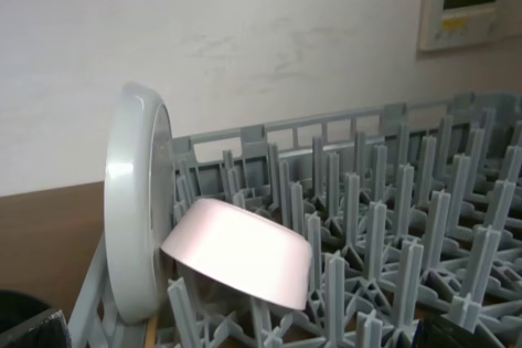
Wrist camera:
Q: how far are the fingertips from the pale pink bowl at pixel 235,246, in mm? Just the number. 140
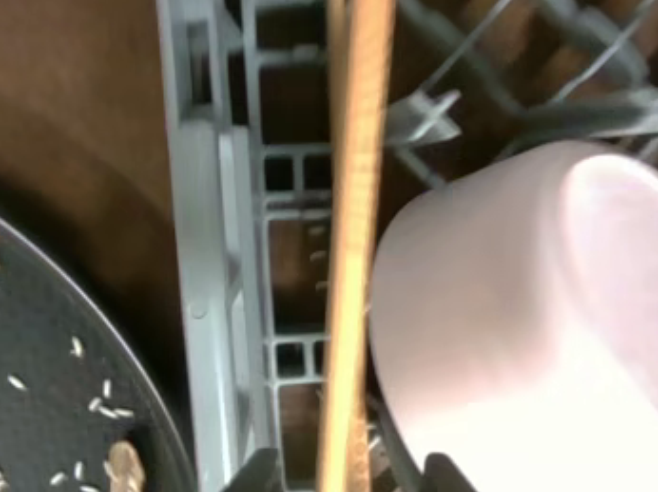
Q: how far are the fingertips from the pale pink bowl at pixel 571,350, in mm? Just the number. 60
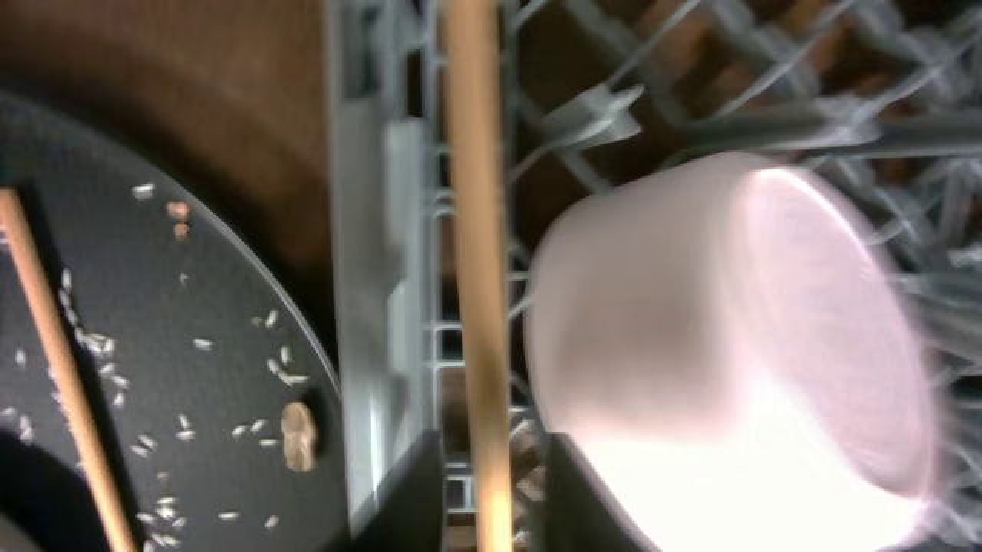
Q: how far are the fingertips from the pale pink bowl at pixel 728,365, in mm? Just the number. 52
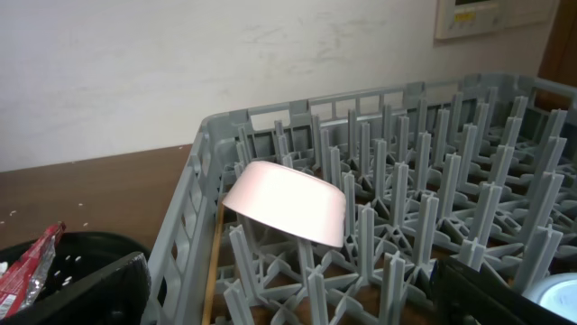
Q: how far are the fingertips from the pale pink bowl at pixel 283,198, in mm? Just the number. 141
